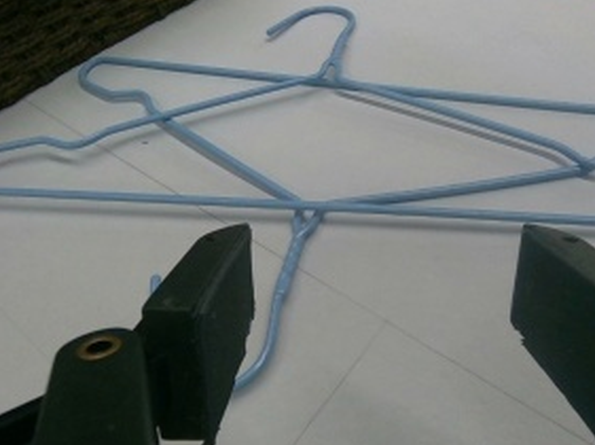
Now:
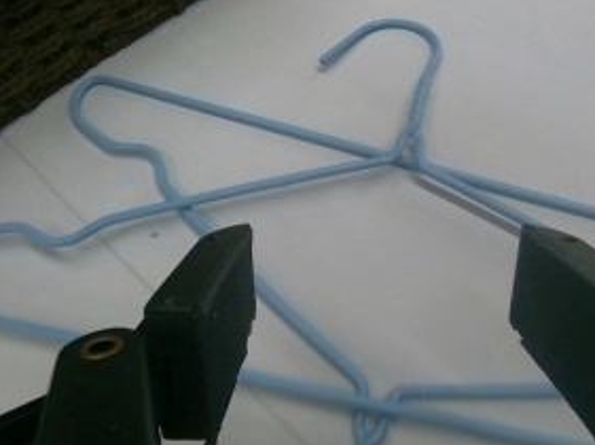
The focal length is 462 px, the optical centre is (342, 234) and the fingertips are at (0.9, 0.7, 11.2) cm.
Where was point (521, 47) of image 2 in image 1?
[414, 15]
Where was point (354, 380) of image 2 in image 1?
[292, 200]
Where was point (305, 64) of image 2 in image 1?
[258, 38]
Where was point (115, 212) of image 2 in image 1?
[112, 126]
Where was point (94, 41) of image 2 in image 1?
[97, 33]
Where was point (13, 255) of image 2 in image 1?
[37, 165]
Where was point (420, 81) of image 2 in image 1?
[340, 38]
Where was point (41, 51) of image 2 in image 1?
[58, 36]
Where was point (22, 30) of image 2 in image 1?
[45, 19]
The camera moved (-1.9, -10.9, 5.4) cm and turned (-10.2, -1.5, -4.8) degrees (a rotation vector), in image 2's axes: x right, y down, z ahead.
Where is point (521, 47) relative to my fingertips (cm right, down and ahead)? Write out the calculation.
Match in image 1: (414, 15)
Lens distortion: small
Without the rotation = (414, 15) rotated by (10.2, 1.5, 4.8) degrees = (459, -89)
Shift in y = -89 - 47 = -136 px
Pixels from centre = -89 - 234 = -323 px
Depth = (focal length * move down - pixels from centre * move ahead) / shift = (462 * (-10.9) - (-323) * 5.4) / (-136) = (-5035.8 - (-1744.2)) / (-136) = -3291.6 / (-136) = 24.2 cm
Right of the camera = (x - centre x) * depth / focal length = (521 - 342) * 24.2 / 462 = 9.4 cm
Down from the camera = (y - centre y) * depth / focal length = (47 - 234) * 24.2 / 462 = -9.8 cm
Offset = (right, down, depth) - fingertips = (9.4, -9.8, 24.2) - (0.9, 0.7, 11.2) = (8.5, -10.5, 13.0) cm
Would closing now pinch that exact spot? no
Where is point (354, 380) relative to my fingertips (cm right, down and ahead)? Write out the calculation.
Match in image 1: (292, 200)
Lens distortion: small
Without the rotation = (292, 200) rotated by (10.2, 1.5, 4.8) degrees = (310, 112)
Shift in y = 112 - 380 = -268 px
Pixels from centre = 112 - 234 = -122 px
Depth = (focal length * move down - pixels from centre * move ahead) / shift = (462 * (-10.9) - (-122) * 5.4) / (-268) = (-5035.8 - (-658.8)) / (-268) = -4377 / (-268) = 16.3 cm
Right of the camera = (x - centre x) * depth / focal length = (354 - 342) * 16.3 / 462 = 0.4 cm
Down from the camera = (y - centre y) * depth / focal length = (380 - 234) * 16.3 / 462 = 5.2 cm
Offset = (right, down, depth) - fingertips = (0.4, 5.2, 16.3) - (0.9, 0.7, 11.2) = (-0.5, 4.5, 5.1) cm
Would closing now pinch that exact spot? no
